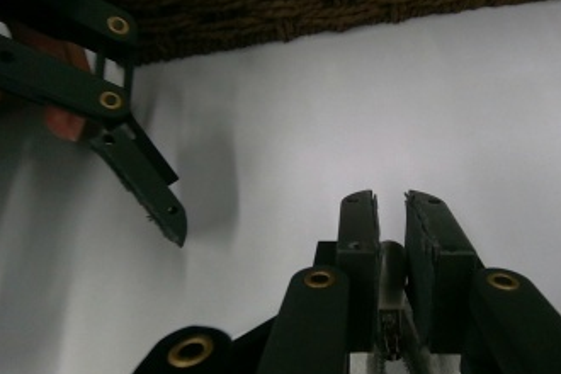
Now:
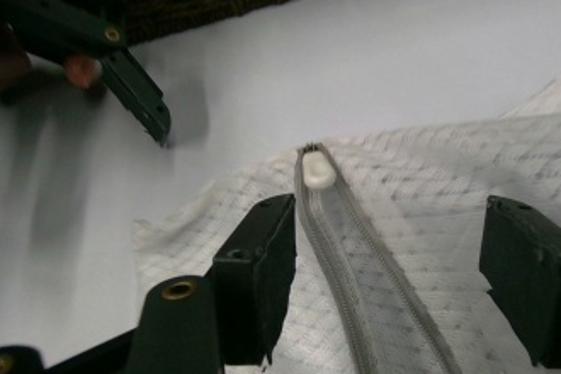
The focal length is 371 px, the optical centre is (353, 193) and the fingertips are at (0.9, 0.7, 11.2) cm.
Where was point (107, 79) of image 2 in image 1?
[101, 157]
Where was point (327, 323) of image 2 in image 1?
out of view
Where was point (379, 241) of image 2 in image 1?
out of view
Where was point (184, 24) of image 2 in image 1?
[213, 46]
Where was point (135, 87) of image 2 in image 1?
[138, 181]
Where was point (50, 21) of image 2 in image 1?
[17, 81]
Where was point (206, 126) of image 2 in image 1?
[235, 211]
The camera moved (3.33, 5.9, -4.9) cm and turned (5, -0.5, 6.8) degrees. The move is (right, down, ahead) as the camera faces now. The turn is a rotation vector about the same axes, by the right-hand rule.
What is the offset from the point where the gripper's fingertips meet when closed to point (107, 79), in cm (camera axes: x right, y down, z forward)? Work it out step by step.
Match in image 1: (101, 157)
Lens distortion: small
With the camera's turn undone = (101, 157) rotated by (-5, 0.5, -6.8) degrees = (105, 219)
Shift in y = 219 - 79 = 140 px
Pixels from centre = 219 - 193 = 26 px
Depth = (focal length * move down - pixels from centre * move ahead) / shift = (371 * 5.9 - 26 * (-4.9)) / 140 = (2188.9 - (-127.4)) / 140 = 2316.3 / 140 = 16.5 cm
Right of the camera = (x - centre x) * depth / focal length = (107 - 353) * 16.5 / 371 = -10.9 cm
Down from the camera = (y - centre y) * depth / focal length = (79 - 193) * 16.5 / 371 = -5.1 cm
Offset = (right, down, depth) - fingertips = (-10.9, -5.1, 16.5) - (0.9, 0.7, 11.2) = (-11.8, -5.8, 5.3) cm
Between the fingers? no
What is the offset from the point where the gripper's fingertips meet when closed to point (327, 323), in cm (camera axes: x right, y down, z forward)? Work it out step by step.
Match in image 1: out of view, so can't triangulate
Estimated depth: about 11.2 cm
Right of the camera = (x - centre x) * depth / focal length = (327 - 353) * 11.2 / 371 = -0.8 cm
Down from the camera = (y - centre y) * depth / focal length = (323 - 193) * 11.2 / 371 = 3.9 cm
Offset = (right, down, depth) - fingertips = (-0.8, 3.9, 11.2) - (0.9, 0.7, 11.2) = (-1.7, 3.2, 0.0) cm
Between the fingers? no
